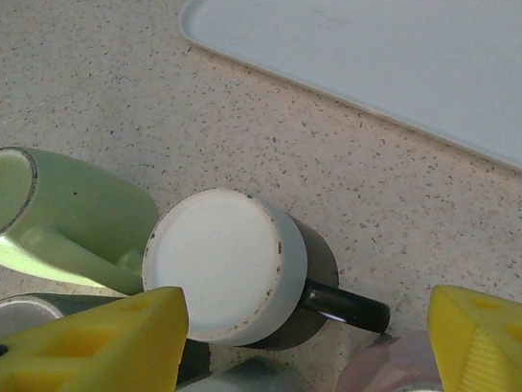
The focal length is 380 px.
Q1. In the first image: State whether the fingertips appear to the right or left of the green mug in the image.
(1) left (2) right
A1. (2) right

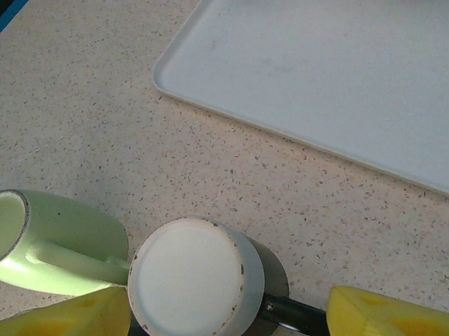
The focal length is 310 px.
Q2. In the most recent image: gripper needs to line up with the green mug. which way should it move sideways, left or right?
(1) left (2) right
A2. (1) left

